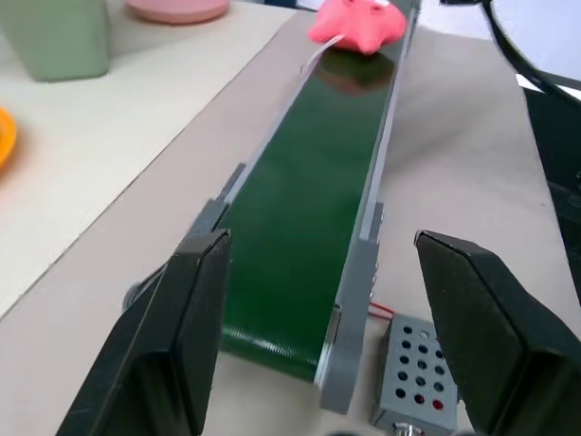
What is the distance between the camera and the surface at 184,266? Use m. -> 0.074 m
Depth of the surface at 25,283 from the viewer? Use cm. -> 26.3 cm
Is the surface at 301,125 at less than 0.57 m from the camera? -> yes
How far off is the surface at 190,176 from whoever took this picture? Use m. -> 0.358 m
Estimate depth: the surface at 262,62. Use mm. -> 546 mm
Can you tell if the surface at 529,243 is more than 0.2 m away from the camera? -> yes
